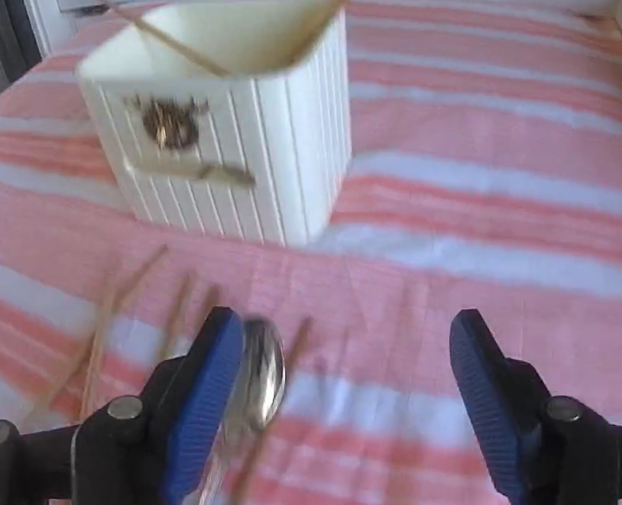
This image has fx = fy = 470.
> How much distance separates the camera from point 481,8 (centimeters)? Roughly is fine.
56 cm
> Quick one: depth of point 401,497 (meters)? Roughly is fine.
0.20 m
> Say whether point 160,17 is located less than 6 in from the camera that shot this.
Nope
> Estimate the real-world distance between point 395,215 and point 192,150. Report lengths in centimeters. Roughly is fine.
14 cm
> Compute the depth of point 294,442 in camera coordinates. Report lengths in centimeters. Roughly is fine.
23 cm
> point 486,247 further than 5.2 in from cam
Yep
